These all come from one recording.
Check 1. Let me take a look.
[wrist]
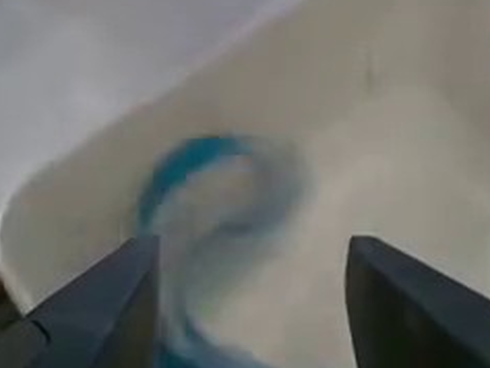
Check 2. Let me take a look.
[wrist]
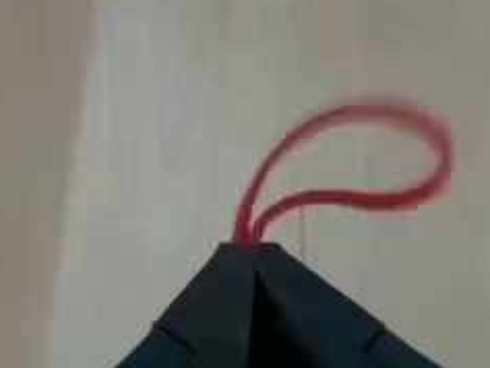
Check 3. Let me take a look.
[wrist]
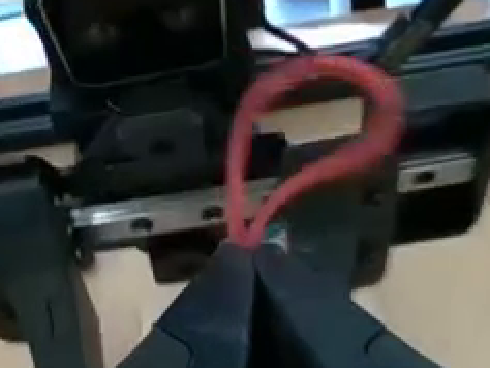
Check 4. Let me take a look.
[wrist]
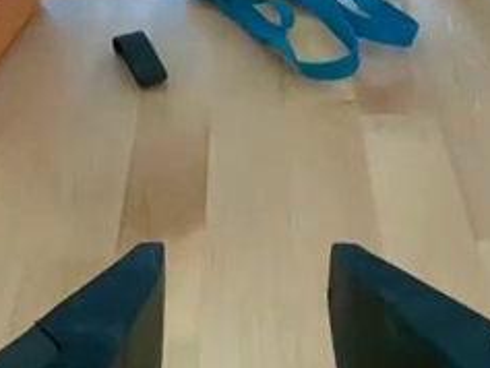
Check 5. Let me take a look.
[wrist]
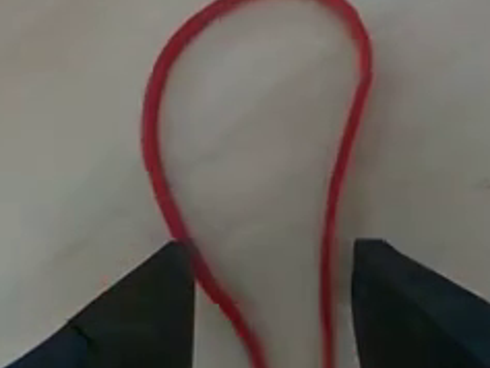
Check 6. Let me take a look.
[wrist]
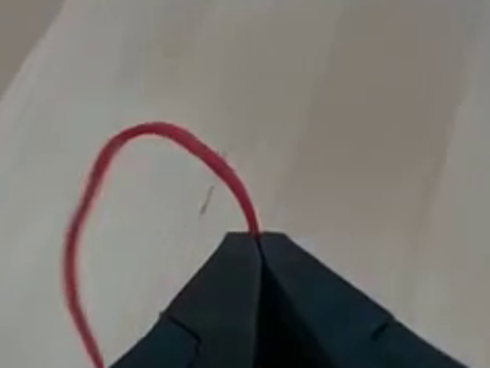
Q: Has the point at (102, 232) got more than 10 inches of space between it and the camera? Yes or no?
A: No
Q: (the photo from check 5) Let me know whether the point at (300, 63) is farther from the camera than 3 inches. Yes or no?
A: Yes
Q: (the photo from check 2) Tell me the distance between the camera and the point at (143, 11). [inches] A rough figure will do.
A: The distance from the camera to the point at (143, 11) is 9 inches.
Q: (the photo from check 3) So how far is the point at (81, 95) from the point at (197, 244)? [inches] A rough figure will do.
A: The Euclidean distance from the point at (81, 95) to the point at (197, 244) measures 2 inches.
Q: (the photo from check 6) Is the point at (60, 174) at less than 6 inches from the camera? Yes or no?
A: No
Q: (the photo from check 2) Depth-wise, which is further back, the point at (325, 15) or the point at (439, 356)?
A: Of the point at (325, 15) and the point at (439, 356), the one farther from the camera is the point at (325, 15).
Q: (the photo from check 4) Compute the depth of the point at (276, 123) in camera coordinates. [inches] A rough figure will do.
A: The point at (276, 123) lies at roughly 16 inches from the camera.
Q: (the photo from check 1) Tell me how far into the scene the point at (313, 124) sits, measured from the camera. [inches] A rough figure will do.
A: The camera sees the point at (313, 124) at a depth of 11 inches.
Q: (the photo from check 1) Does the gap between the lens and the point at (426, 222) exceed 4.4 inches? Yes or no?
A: Yes
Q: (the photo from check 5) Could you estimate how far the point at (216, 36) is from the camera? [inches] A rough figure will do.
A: The point at (216, 36) appears at a camera distance of 4 inches.
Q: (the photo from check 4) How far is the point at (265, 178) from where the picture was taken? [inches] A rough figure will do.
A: The point at (265, 178) has a depth from the camera of 15 inches.
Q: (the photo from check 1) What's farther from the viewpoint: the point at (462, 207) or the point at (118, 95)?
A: Ranking the point at (462, 207) and the point at (118, 95) by depth, the farther comes out as the point at (118, 95).
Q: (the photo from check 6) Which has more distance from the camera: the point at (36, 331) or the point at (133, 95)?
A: Of the pair the point at (133, 95) and the point at (36, 331), the one farther out is the point at (133, 95).
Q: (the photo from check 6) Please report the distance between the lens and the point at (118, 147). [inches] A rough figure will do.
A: The point at (118, 147) has a depth from the camera of 8 inches.
